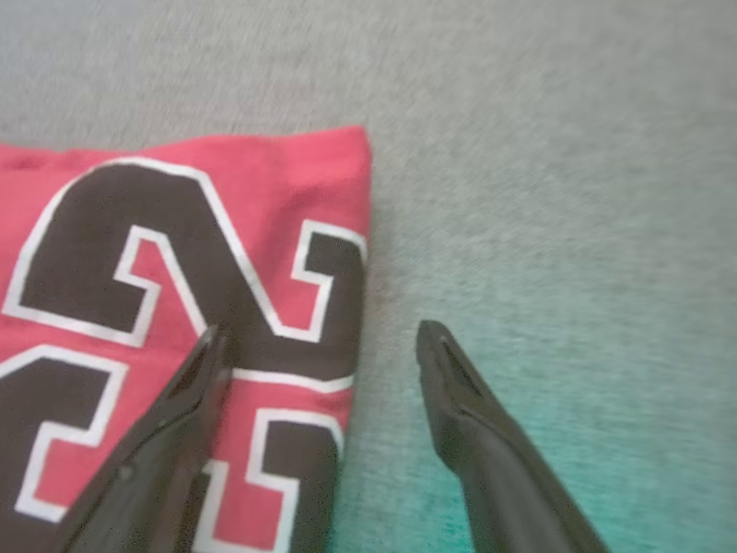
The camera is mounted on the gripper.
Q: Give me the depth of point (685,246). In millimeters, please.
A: I'd say 116 millimeters.
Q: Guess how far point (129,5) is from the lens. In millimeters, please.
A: Depth: 186 millimeters.
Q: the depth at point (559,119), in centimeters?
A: About 13.4 centimeters.
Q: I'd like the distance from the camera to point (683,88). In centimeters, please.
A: 13.6 centimeters from the camera.
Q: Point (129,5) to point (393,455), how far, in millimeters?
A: approx 207 millimeters
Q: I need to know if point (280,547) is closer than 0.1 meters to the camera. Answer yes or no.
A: Yes
